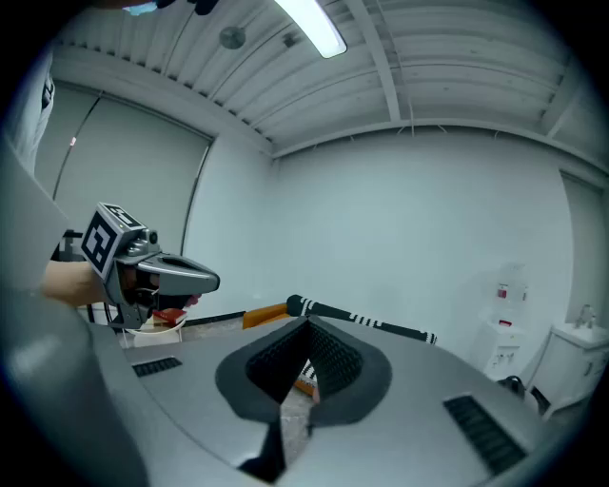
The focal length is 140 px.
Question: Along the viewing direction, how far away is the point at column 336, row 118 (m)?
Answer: 1.429

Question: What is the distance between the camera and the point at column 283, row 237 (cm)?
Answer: 196.6

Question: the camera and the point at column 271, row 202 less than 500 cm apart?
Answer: yes

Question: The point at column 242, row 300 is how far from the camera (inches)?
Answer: 80.0

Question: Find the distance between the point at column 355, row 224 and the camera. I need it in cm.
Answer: 141.8

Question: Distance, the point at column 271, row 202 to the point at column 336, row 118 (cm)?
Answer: 152.3

